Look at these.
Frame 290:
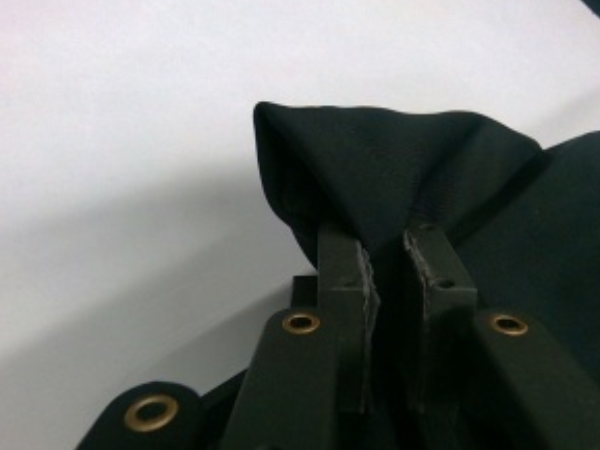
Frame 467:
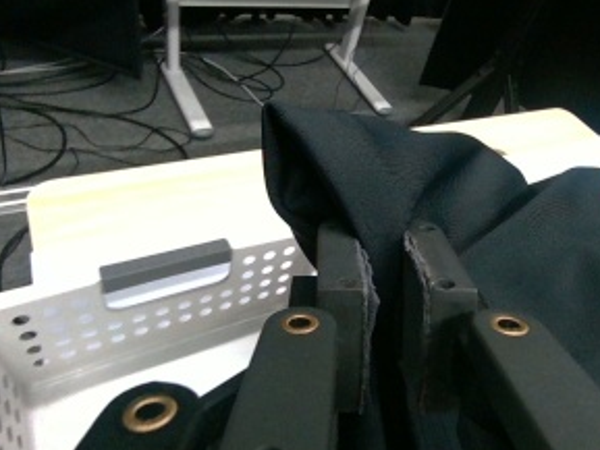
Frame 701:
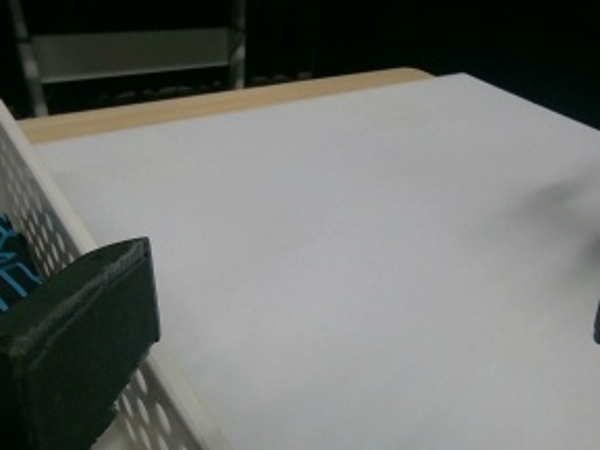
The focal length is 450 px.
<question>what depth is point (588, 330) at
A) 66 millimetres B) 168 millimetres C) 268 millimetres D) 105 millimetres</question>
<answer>C) 268 millimetres</answer>
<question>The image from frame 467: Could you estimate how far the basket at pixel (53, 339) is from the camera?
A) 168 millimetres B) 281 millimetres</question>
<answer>B) 281 millimetres</answer>
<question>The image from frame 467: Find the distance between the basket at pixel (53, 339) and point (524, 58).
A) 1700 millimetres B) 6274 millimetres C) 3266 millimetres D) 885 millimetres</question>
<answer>A) 1700 millimetres</answer>
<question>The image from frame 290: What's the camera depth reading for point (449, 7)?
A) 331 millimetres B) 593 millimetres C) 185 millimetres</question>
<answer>A) 331 millimetres</answer>
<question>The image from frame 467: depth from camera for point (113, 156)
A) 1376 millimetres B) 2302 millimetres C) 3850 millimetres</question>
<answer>A) 1376 millimetres</answer>
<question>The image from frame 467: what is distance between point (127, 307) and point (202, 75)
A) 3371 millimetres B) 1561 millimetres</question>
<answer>B) 1561 millimetres</answer>
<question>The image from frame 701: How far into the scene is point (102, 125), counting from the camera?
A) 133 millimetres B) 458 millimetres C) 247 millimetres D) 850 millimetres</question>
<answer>B) 458 millimetres</answer>
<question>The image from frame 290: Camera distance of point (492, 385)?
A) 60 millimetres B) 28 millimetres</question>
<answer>A) 60 millimetres</answer>
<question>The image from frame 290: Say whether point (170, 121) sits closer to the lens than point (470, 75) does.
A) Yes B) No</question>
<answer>A) Yes</answer>
